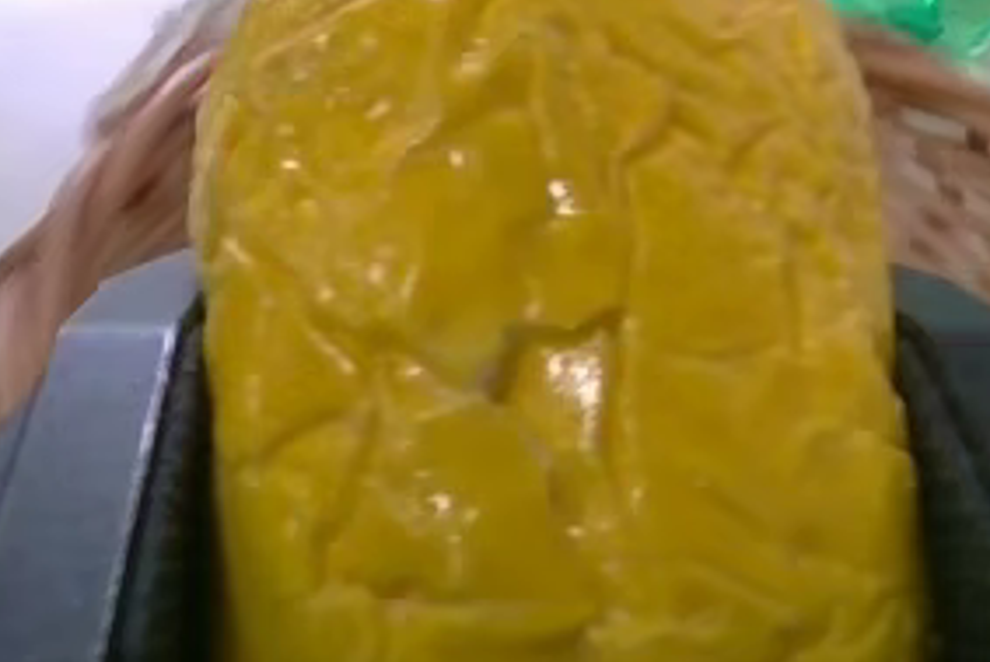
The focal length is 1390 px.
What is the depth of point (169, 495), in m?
0.067
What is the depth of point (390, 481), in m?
0.065
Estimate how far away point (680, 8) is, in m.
0.081
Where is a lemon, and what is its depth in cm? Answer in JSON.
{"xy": [571, 600], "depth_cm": 6.1}
